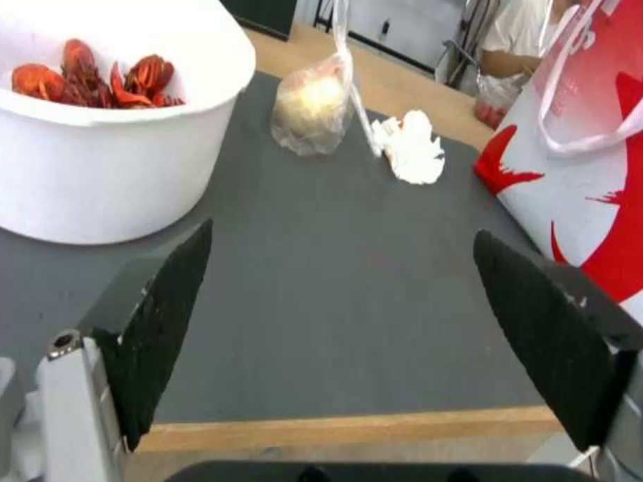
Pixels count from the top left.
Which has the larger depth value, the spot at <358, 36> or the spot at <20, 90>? the spot at <358, 36>
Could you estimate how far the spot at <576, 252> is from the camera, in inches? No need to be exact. 17 in
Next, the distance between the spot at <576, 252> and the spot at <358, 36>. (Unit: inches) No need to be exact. 136 in
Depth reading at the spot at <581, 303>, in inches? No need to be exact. 4 in
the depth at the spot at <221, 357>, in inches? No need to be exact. 9 in
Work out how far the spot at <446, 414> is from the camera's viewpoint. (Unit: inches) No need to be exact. 10 in
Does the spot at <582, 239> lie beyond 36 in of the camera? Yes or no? no
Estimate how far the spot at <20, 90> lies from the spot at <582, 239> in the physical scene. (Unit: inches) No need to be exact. 23 in
